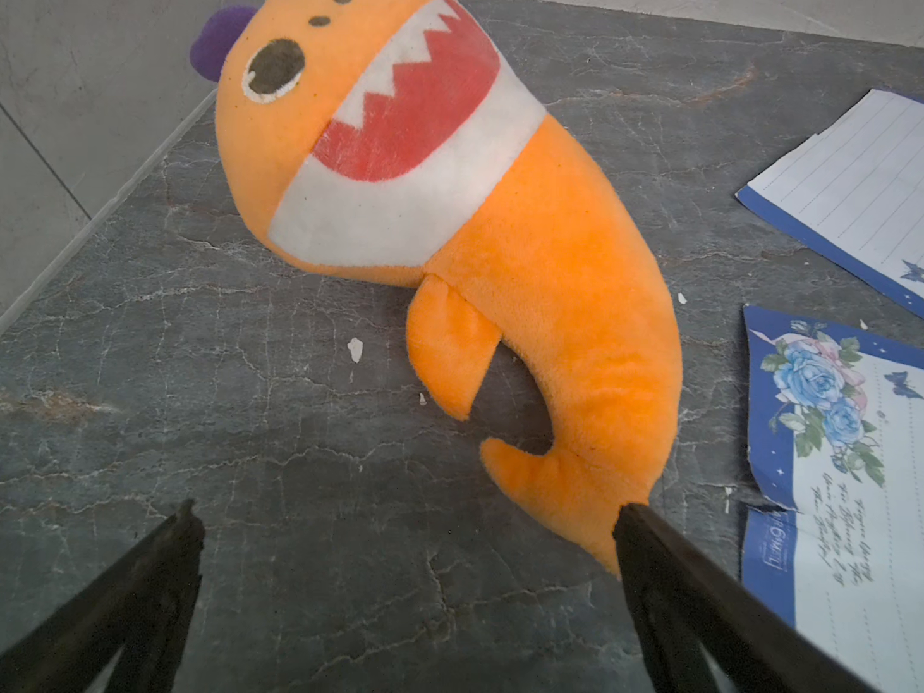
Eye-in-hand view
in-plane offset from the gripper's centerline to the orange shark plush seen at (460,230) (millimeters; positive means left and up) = -17, 44
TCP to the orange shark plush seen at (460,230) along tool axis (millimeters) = 70
